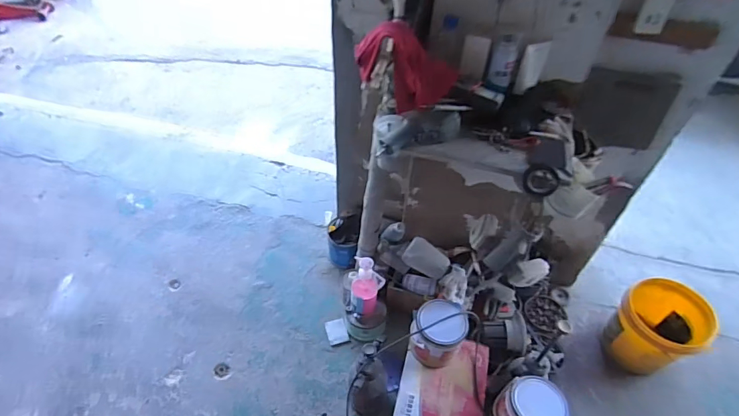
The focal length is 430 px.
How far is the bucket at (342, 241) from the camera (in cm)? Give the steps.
Edges: (344, 215), (340, 270)
Physical span ≈ 21.5 cm
Span in pixels = √((344 − 340)² + (270 − 215)²) = 55 px
Depth = focal length × physical span ÷ span in pixels = 430 × 21.5 ÷ 55 = 168.1 cm
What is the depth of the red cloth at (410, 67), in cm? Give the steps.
Edges: (368, 32), (438, 102)
Physical span ≈ 22.3 cm
Span in pixels = √((438 − 368)² + (102 − 32)²) = 99 px
Depth = focal length × physical span ÷ span in pixels = 430 × 22.3 ÷ 99 = 96.9 cm
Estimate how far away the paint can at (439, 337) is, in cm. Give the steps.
Edges: (439, 298), (439, 368)
Physical span ≈ 21.2 cm
Span in pixels = 368 − 298 = 70 px
Depth = focal length × physical span ÷ span in pixels = 430 × 21.2 ÷ 70 = 130.2 cm
